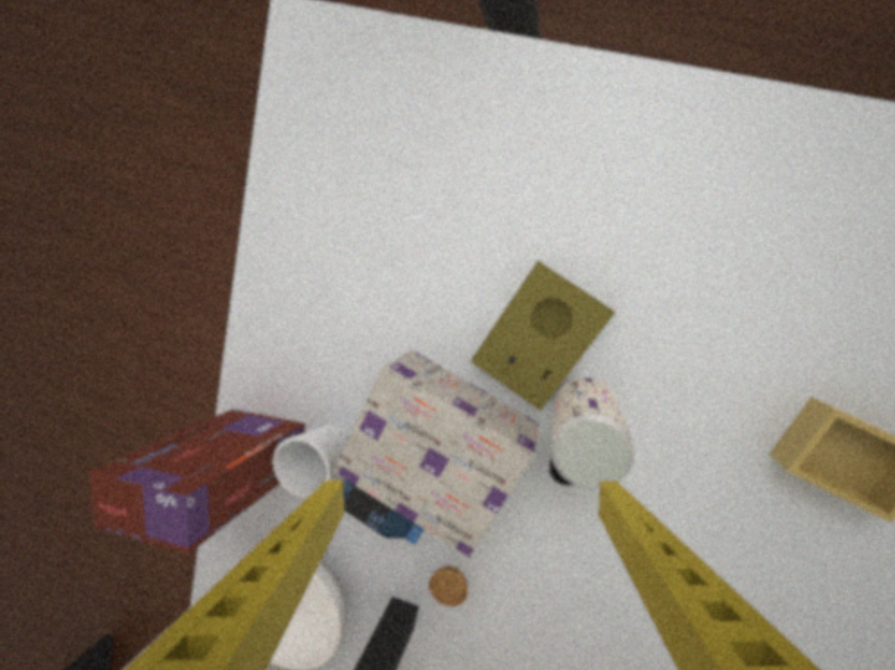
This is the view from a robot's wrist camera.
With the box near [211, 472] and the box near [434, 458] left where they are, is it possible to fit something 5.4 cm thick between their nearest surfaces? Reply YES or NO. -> YES
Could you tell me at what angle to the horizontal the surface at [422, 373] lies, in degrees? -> 90
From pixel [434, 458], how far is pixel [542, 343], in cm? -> 16.1
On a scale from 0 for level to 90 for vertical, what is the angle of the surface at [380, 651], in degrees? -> 90
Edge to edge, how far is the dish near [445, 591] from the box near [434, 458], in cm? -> 8.4
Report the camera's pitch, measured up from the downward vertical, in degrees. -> 18
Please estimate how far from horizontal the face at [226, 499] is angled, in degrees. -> 90
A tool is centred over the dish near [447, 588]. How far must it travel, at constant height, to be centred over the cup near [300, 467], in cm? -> 23.0
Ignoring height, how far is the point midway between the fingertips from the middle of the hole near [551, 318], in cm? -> 0.9
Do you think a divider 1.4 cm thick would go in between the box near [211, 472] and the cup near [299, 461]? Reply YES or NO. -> NO
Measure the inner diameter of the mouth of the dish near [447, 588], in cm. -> 4.7
